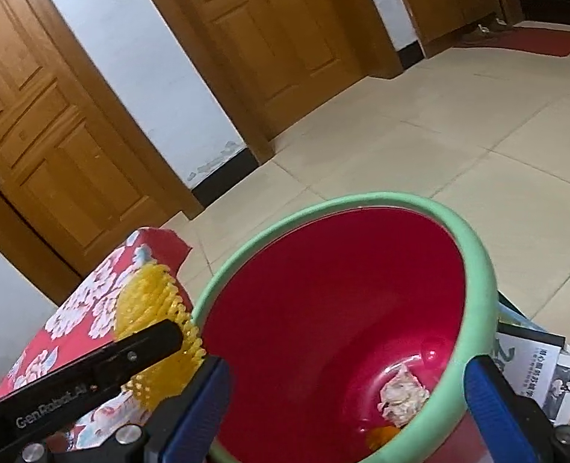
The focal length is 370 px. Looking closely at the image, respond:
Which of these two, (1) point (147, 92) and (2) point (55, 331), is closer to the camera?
(2) point (55, 331)

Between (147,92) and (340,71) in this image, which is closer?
(147,92)

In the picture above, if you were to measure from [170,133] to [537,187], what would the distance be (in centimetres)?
150.9

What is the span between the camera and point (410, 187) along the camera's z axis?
45.09 inches

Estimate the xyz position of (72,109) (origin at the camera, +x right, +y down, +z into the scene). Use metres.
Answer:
(-1.104, -0.634, 1.595)

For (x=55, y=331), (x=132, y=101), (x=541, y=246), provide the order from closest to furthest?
(x=55, y=331)
(x=541, y=246)
(x=132, y=101)

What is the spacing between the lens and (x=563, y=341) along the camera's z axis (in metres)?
0.321

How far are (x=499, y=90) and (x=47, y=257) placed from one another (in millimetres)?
2424

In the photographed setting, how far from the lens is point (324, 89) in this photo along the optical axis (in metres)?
2.053

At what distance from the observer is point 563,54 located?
128.4cm

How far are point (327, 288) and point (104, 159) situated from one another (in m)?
1.778

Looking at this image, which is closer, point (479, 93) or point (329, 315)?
point (329, 315)

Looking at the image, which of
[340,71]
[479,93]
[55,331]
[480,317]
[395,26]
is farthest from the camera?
[340,71]

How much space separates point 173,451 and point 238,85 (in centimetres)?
198.6

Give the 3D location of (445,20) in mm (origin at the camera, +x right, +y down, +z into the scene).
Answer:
(896, -1303, 1808)

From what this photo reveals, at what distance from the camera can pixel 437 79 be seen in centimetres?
163.6

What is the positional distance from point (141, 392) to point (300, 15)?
208.9cm

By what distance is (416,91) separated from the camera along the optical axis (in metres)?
1.641

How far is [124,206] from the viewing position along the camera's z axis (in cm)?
191.9

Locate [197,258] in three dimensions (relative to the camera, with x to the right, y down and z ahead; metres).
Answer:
(-0.378, 0.112, 1.554)

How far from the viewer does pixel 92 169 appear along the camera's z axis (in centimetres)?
177.4

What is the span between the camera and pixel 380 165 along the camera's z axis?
4.352 feet

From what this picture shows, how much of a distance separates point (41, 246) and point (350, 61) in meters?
2.083
